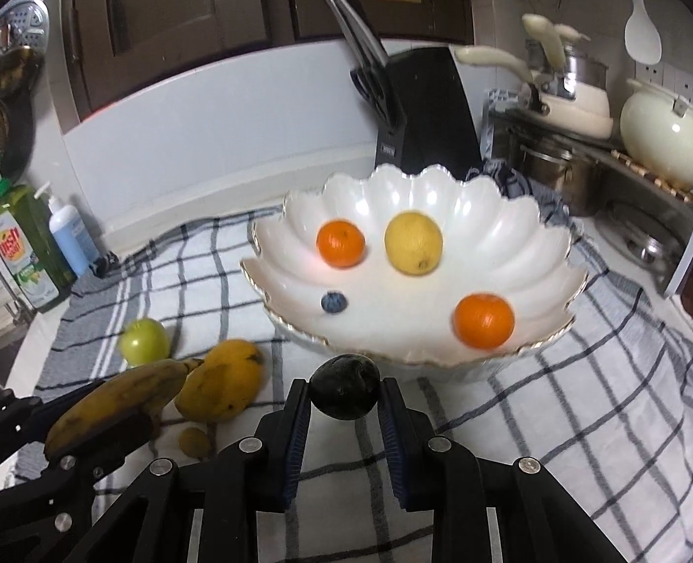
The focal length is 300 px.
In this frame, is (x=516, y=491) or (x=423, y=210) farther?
(x=423, y=210)

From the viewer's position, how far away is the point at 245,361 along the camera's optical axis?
0.654ft

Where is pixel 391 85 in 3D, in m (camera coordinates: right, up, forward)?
(0.057, 0.248, 0.323)

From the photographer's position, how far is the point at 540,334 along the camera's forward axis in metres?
0.168

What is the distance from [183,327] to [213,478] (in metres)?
0.254

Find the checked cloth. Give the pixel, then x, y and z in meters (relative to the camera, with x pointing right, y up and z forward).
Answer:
(585, 413), at (0.185, -0.095, 0.163)

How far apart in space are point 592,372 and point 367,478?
0.206 meters

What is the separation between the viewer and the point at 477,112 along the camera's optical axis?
0.441 m

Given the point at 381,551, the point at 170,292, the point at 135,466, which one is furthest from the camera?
the point at 170,292

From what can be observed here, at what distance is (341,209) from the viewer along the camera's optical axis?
1.126 ft

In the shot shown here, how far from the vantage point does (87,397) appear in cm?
9.3

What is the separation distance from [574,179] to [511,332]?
336 mm

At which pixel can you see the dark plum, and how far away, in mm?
[346,386], 111 mm

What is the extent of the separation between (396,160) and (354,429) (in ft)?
1.163

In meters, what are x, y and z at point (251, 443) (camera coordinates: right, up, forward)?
(-0.027, -0.046, 0.075)

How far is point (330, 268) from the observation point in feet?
0.996

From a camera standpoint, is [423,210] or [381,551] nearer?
[381,551]

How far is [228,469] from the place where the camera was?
0.208 feet

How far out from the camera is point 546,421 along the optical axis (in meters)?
0.166
